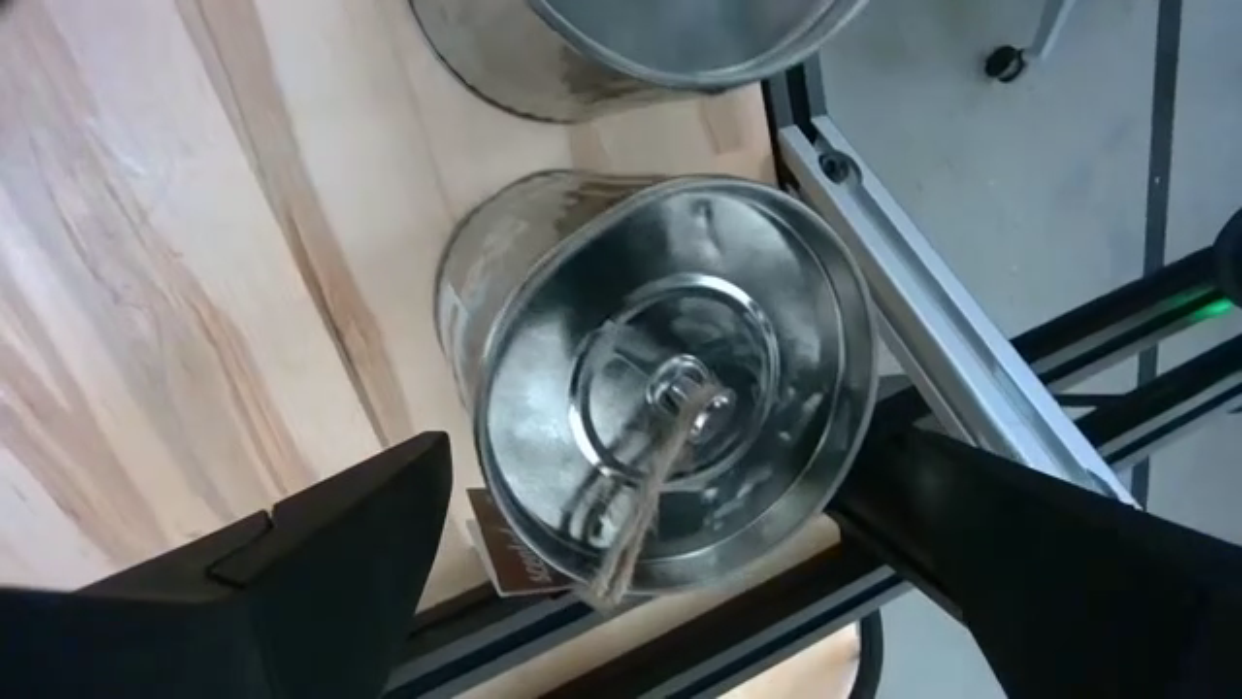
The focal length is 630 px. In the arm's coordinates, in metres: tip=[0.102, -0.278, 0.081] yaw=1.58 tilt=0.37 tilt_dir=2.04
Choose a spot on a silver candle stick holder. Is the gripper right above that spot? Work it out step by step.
Silver candle stick holder: at (668, 379)
Going straight down, the gripper lands at: (632, 423)
Gap right in the image ≈ 0.008 m
Gap up in the image ≈ 0.009 m
Image right, in the arm's axes = (cos(yaw), sin(yaw)) = (cos(1.58), sin(1.58)) = (-0.009, 1.000)
Image up, in the arm's axes = (-sin(yaw), cos(yaw)) = (-1.000, -0.009)
Move = gap right * image right + gap up * image up = 0.008 * (-0.009, 1.000) + 0.009 * (-1.000, -0.009) = (-0.009, 0.008) m
Goal = tip + move = (0.102, -0.278) + (-0.009, 0.008) = (0.093, -0.270) m
Length of the move = sqrt((-0.009)^2 + 0.008^2) = 0.012 m
Lined up (within 0.02 m)? 0.012 < 0.02, so yes
